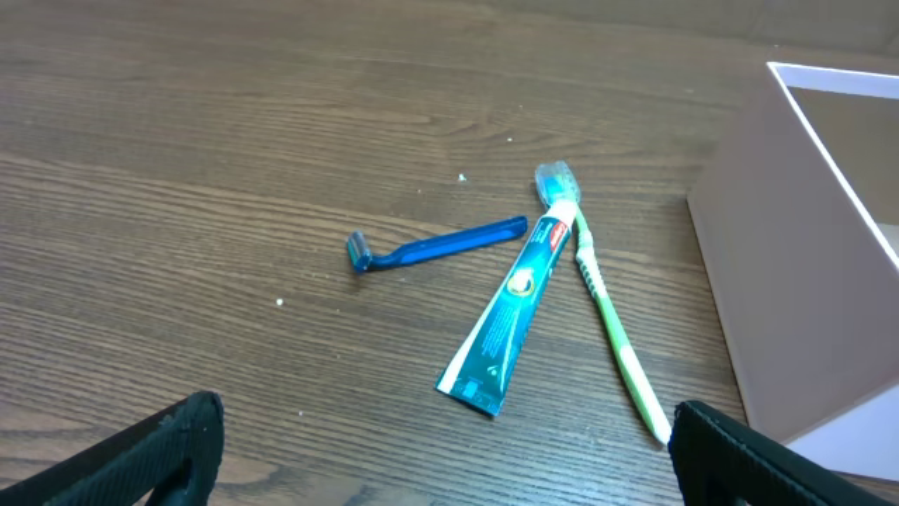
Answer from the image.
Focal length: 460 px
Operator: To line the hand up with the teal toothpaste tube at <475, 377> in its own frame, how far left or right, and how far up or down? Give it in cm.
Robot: right: 1 / down: 8
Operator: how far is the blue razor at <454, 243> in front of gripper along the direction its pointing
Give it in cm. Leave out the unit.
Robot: 19
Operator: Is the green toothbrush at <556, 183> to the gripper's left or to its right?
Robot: right
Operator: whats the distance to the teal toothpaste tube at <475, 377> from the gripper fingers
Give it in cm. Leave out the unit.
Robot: 13
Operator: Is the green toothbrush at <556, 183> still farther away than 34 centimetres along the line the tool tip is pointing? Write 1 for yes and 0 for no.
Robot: 0
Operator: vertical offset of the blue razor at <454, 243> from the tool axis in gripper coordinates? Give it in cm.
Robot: down: 5
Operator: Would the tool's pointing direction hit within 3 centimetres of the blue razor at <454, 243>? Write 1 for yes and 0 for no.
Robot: 0
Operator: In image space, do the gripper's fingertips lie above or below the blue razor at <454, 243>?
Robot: below
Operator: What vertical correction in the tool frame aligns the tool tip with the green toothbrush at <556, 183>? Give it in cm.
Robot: down: 2
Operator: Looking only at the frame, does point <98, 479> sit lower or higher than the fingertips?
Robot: lower
